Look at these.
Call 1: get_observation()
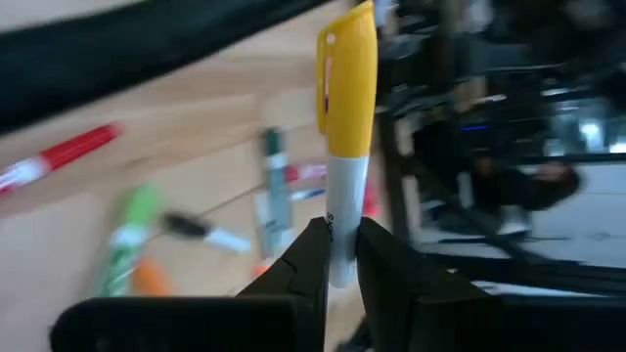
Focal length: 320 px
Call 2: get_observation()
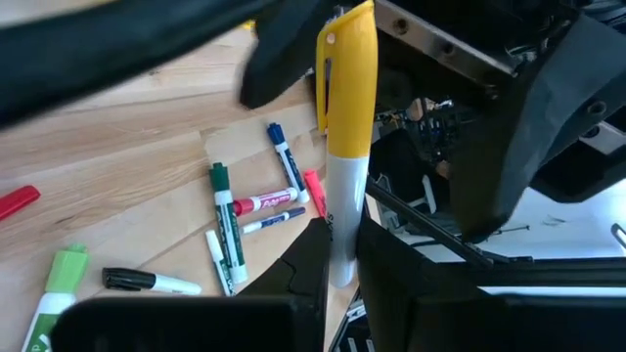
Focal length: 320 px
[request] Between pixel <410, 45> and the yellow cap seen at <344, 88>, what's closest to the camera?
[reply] the yellow cap seen at <344, 88>
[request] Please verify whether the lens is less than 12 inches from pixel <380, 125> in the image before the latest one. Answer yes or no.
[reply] no
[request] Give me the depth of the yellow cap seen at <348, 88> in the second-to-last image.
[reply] 3.3 inches
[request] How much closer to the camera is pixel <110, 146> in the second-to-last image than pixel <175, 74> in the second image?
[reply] 4.0 inches
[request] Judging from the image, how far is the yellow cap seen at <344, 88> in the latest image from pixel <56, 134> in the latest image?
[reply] 8.6 inches
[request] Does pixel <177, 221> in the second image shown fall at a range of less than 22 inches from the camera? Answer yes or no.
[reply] yes
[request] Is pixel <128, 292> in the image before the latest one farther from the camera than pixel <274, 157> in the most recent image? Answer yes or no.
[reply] no
